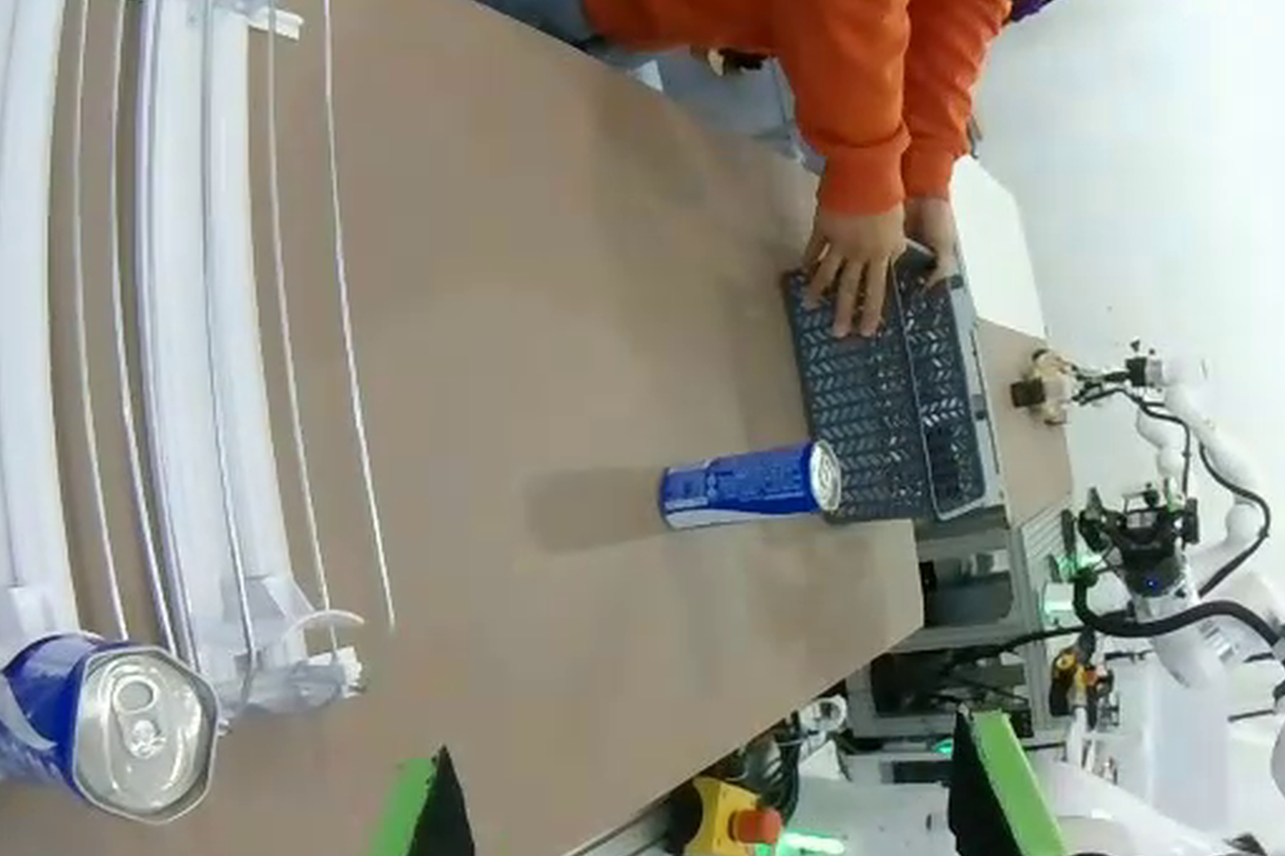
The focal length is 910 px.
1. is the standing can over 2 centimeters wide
yes
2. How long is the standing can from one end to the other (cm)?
14.5 centimeters
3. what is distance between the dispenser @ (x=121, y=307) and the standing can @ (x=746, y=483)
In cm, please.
43.5 centimeters
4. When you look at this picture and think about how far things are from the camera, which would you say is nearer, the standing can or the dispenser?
the dispenser
